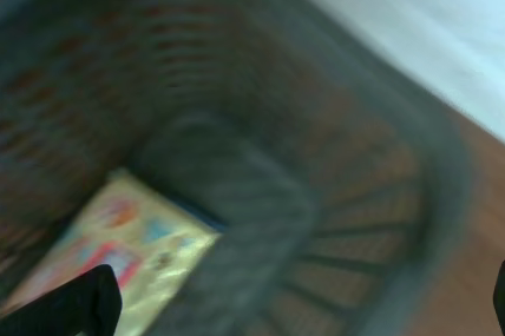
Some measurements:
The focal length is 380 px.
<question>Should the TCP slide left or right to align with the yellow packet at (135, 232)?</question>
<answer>Left.</answer>
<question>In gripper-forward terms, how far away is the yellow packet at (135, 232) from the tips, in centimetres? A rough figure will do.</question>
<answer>25 centimetres.</answer>
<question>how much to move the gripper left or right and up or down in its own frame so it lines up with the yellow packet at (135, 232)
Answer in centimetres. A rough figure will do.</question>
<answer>Left: 18 centimetres; down: 19 centimetres.</answer>
